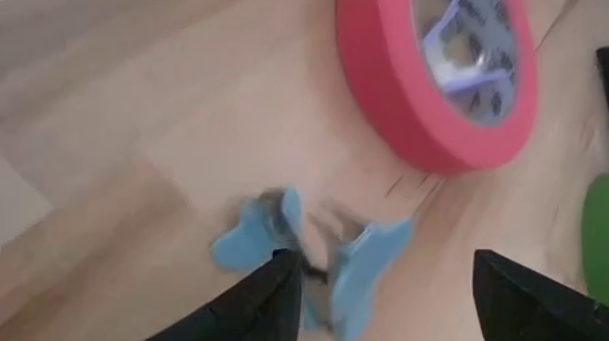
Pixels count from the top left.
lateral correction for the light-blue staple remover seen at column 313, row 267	left
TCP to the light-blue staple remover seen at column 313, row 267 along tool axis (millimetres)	25
